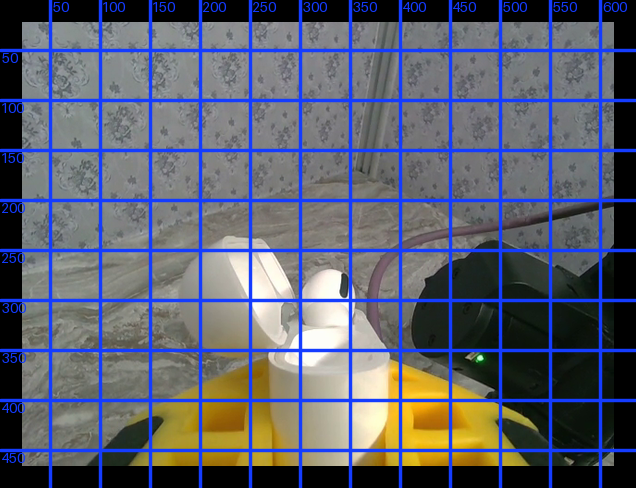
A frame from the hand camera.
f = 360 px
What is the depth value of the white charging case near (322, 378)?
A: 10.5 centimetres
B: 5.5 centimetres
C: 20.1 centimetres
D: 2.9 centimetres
B
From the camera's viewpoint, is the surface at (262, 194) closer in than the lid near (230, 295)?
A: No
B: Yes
A
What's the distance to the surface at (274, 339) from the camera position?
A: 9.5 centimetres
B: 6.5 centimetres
B
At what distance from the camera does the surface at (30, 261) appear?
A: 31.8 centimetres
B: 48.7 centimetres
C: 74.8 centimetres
B
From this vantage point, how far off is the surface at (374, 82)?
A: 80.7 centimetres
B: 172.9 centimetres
A
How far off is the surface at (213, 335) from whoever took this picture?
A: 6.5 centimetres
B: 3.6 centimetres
A
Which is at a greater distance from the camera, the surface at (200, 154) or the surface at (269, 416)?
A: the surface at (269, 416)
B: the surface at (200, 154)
B
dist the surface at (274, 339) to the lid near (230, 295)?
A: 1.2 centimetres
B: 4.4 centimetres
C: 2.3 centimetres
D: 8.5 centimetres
A
